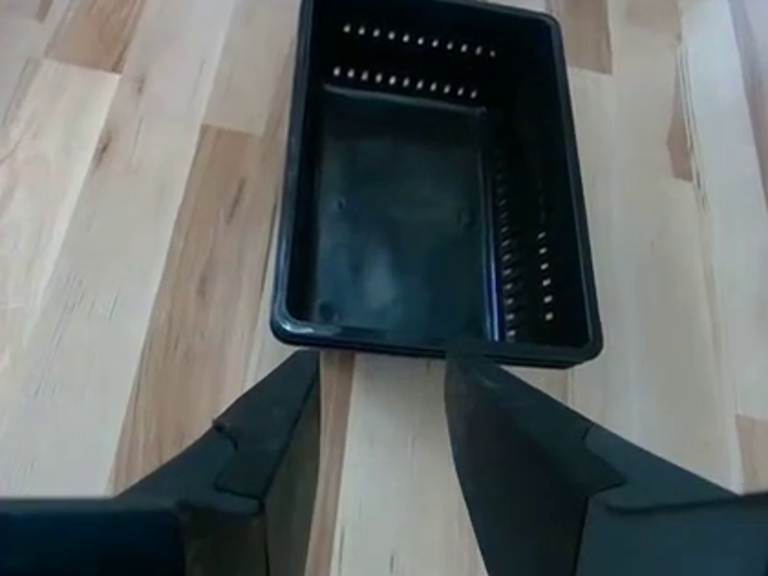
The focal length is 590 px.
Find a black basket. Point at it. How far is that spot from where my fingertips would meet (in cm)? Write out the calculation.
Where the fingertips would meet: pixel (390, 379), depth ≈ 11.0 cm
Black basket: pixel (434, 251), depth ≈ 27.8 cm
Ahead = object depth − fingertip depth = 27.8 − 11.0 = 16.8 cm
Right of the fingertips ≈ 3.6 cm
Down from the fingertips ≈ -3.1 cm
Straight-line distance = √(ahead² + right² + down²) = √(16.8² + 3.6² + (-3.1)²) = 17.5 cm
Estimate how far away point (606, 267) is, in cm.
29.6
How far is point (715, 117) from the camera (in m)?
0.349
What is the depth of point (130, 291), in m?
0.250
